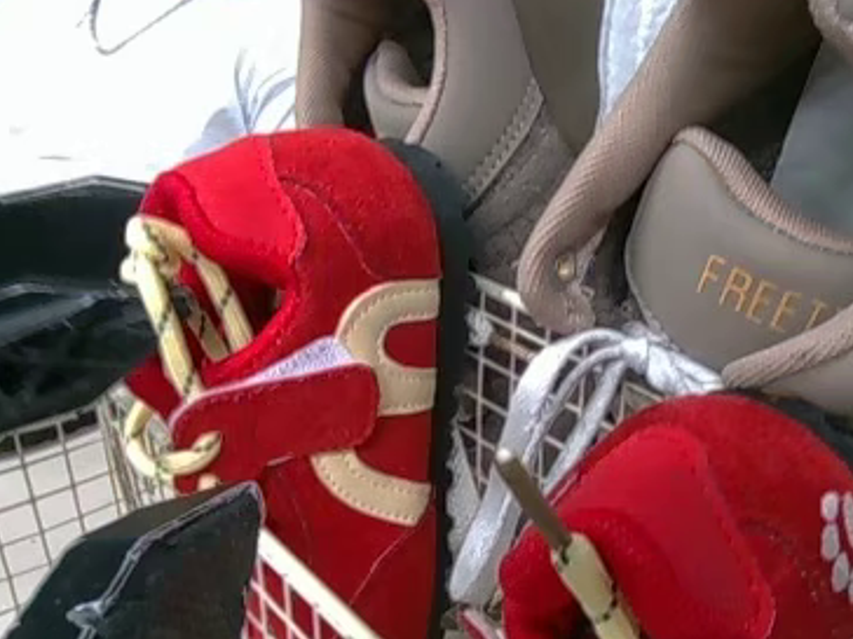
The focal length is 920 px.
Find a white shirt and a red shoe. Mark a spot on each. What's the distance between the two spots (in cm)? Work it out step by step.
White shirt: at (59, 111), depth ≈ 93.1 cm
Red shoe: at (329, 415), depth ≈ 19.1 cm
Offset in the image plane ≈ 52.6 cm
Depth offset = 93.1 − 19.1 = 74.0 cm
Distance = √(offset in the image plane² + depth offset²) = √(52.6² + 74.0²) = 90.8 cm
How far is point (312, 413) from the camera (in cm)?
19.0
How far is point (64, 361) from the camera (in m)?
0.184
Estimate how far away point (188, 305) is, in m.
0.190
